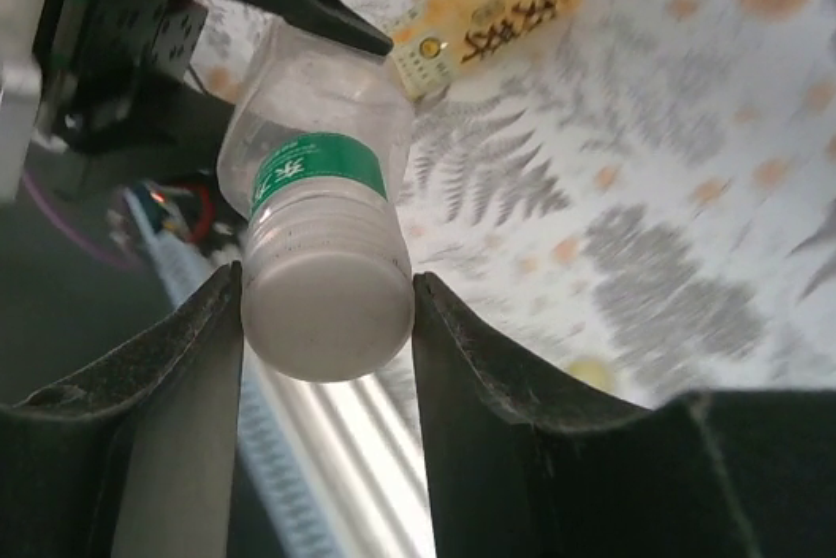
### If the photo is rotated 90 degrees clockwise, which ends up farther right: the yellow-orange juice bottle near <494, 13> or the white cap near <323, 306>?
the yellow-orange juice bottle

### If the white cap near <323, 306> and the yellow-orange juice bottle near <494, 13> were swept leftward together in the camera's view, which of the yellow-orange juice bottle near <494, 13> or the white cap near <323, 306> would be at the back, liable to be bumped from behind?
the yellow-orange juice bottle

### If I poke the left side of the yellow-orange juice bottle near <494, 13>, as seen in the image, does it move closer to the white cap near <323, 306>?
no

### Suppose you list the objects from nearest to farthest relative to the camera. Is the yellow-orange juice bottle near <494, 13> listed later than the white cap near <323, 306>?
yes

